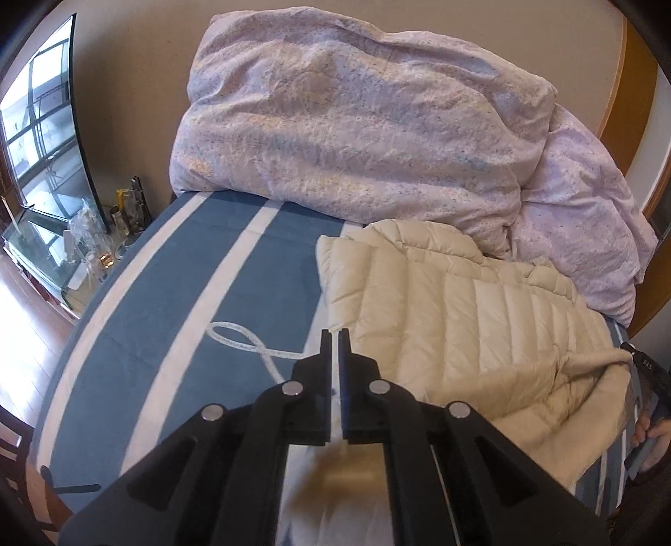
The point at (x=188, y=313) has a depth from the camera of 25.4 centimetres.
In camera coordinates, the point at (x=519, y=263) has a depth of 37.6 centimetres.
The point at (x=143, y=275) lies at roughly 26.9 centimetres from the camera.
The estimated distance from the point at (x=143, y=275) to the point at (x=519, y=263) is 58.8 centimetres.
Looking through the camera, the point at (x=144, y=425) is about 16.3 centimetres away.
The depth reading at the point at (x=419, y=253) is 32.2 centimetres.
